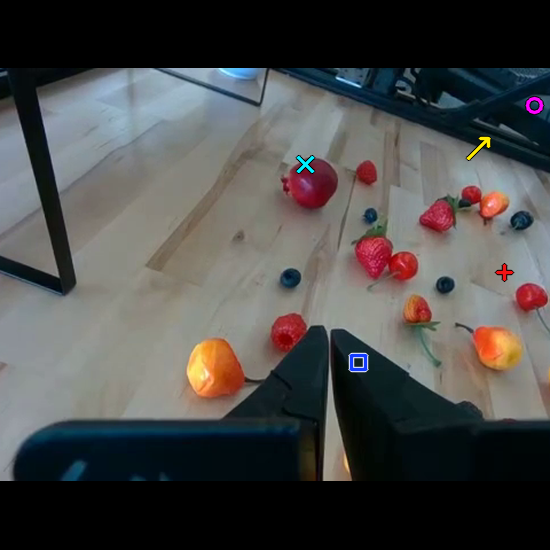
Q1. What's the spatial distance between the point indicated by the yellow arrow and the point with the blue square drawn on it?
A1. 29.2 inches.

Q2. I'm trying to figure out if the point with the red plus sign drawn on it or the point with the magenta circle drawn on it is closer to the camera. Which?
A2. The point with the red plus sign drawn on it.

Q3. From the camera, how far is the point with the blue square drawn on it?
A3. 3.2 inches.

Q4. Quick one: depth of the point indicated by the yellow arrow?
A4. 26.0 inches.

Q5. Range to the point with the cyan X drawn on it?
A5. 14.4 inches.

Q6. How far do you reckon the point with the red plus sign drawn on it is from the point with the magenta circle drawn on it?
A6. 19.1 inches.

